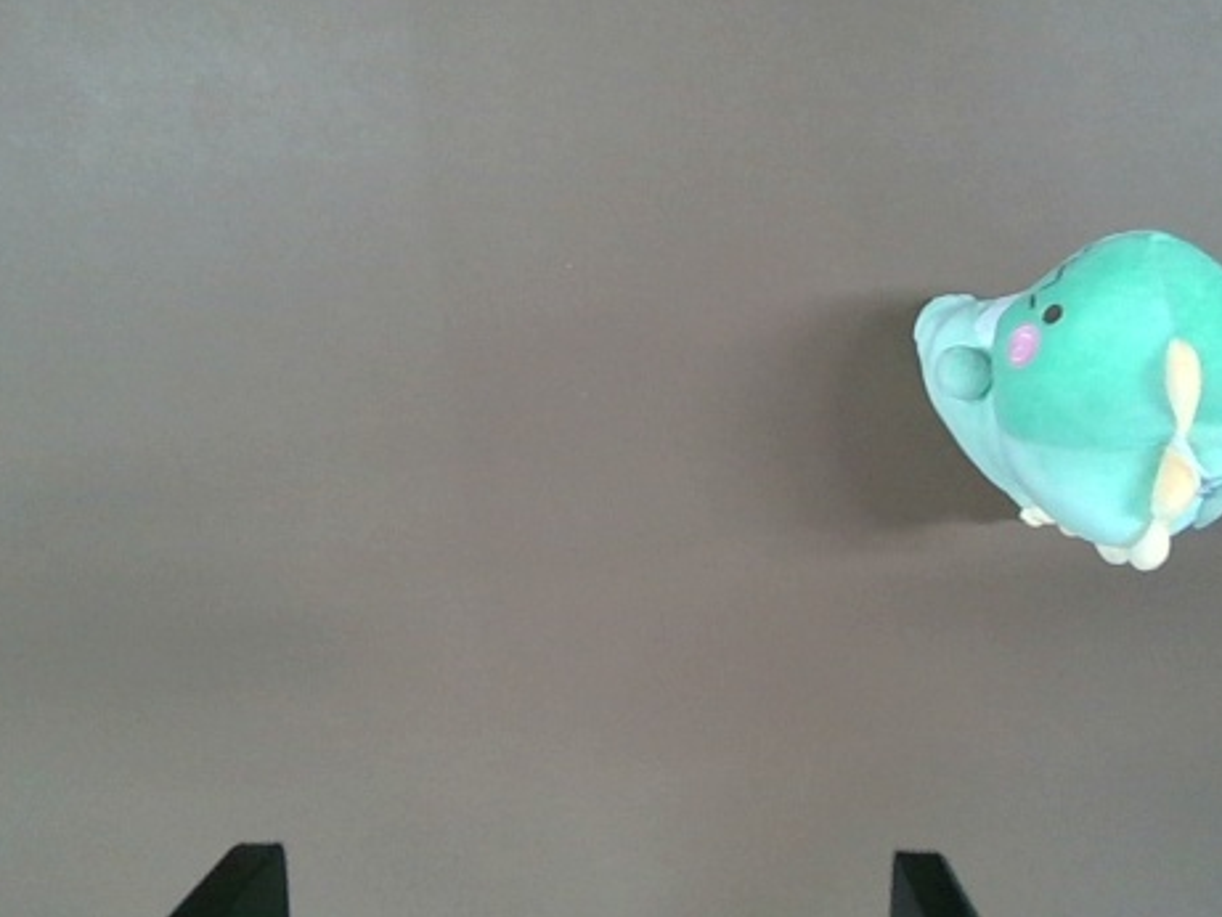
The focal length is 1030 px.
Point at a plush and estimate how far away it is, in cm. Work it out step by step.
Pixel: (1104, 390)
Opposite edges: (1061, 265), (1166, 557)
Size in the image = sqrt((1166 - 1061)^2 + (557 - 265)^2) = 310 px
True size: about 11.9 cm
Depth = focal length * true size / size in the image = 1030 * 11.9 / 310 = 39.5 cm
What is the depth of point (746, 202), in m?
0.533
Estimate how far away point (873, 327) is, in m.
0.548
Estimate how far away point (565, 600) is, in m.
0.598
